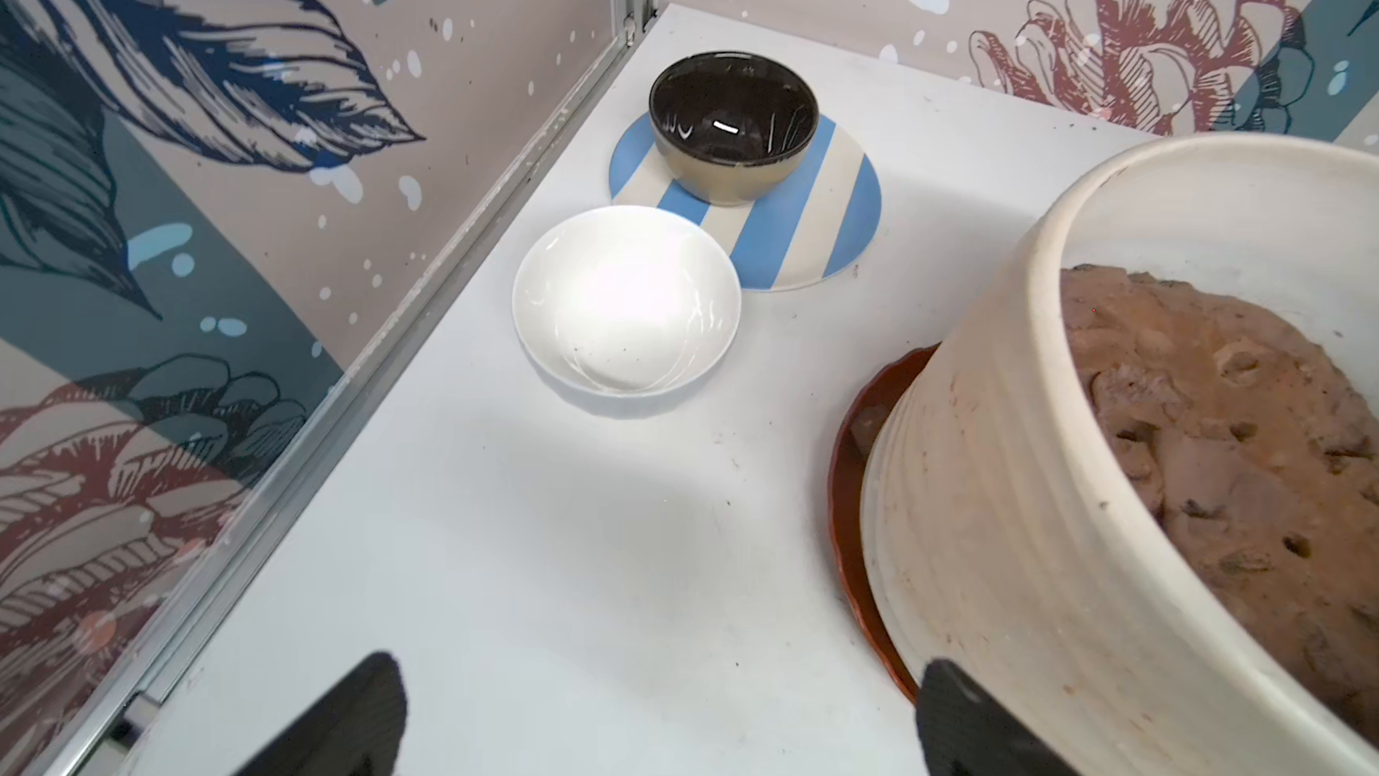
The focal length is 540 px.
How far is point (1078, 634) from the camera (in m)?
0.132
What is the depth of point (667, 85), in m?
0.371
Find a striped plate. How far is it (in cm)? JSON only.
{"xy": [799, 234], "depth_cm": 38.3}
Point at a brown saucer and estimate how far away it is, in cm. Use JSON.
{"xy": [842, 503], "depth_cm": 27.7}
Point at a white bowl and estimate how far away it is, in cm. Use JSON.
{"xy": [629, 297], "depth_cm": 32.8}
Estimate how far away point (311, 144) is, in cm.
29.6
